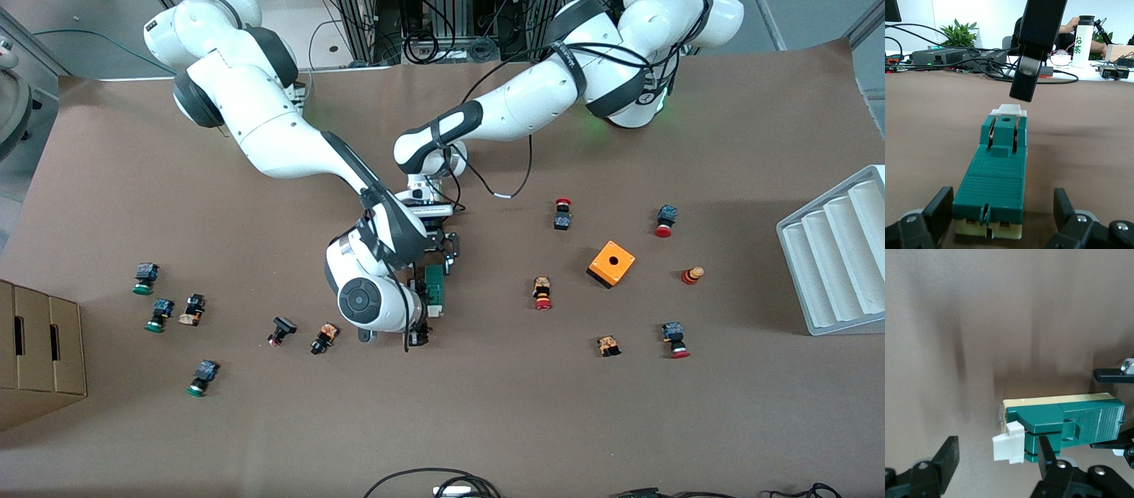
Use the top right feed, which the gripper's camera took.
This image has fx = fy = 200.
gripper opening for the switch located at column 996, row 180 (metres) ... 0.044
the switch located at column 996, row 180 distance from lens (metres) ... 0.144
